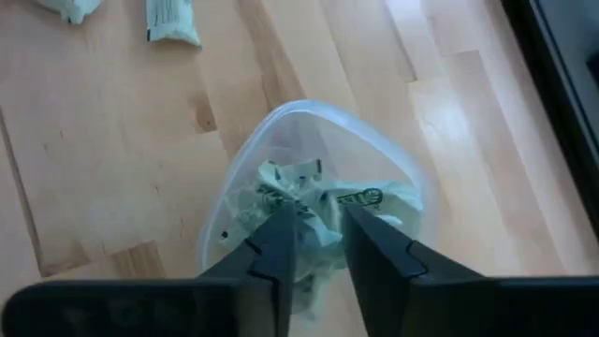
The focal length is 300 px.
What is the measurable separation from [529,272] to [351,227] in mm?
200

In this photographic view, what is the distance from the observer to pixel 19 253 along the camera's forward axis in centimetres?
12.2

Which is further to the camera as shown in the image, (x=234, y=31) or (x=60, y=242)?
(x=234, y=31)

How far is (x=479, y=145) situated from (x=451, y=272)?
19.5cm

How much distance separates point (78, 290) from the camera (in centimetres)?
3.4

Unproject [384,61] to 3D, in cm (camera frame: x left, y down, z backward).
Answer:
(-5.9, -7.2, -20.8)

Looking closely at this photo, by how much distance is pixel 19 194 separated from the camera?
126 mm

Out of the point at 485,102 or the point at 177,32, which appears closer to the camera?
the point at 177,32

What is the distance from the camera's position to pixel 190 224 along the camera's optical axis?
14.6 cm

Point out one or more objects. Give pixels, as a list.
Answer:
- clear plastic cup (245, 164)

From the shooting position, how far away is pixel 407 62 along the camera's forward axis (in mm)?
215

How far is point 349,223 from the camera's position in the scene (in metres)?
0.099

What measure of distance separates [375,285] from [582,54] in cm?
32.5

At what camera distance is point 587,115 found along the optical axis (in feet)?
0.822

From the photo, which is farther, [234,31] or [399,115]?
[399,115]

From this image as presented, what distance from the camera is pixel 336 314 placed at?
162mm

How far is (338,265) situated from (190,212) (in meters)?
0.078

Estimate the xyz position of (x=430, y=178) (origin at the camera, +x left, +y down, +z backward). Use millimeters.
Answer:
(-89, 8, -202)
